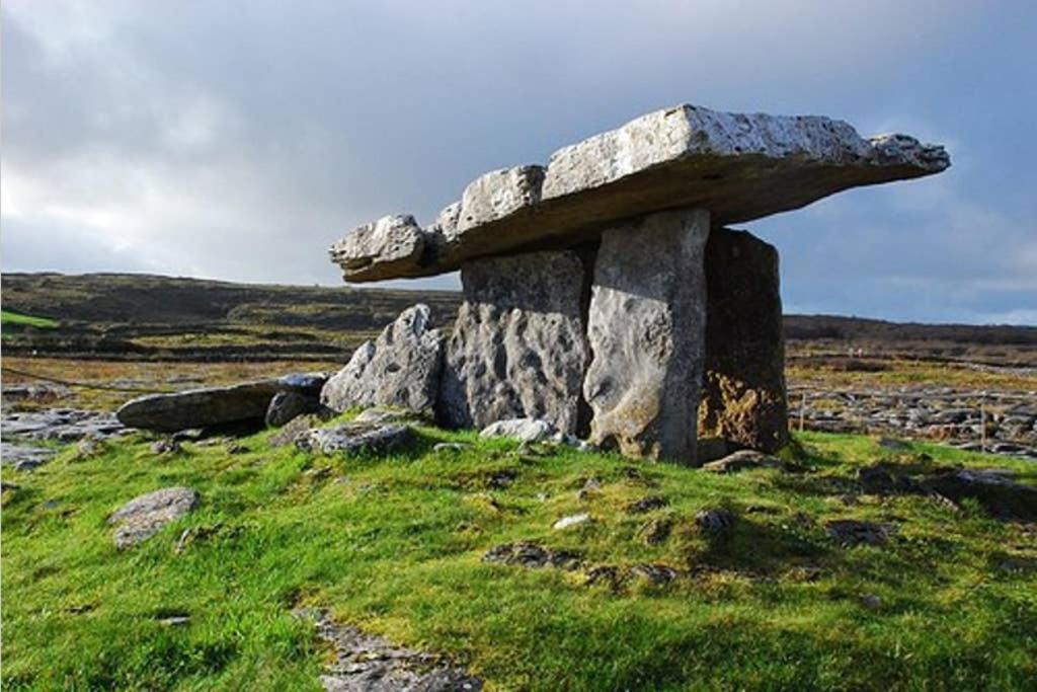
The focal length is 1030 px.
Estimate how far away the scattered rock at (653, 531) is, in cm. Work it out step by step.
Opposite edges: (640, 539), (673, 522)
Actual span: about 36.3 cm
Span in pixels = sqrt((673 - 640)^2 + (539 - 522)^2) = 37 px
Depth = focal length * actual span / span in pixels = 1030 * 36.3 / 37 = 1010.5 cm
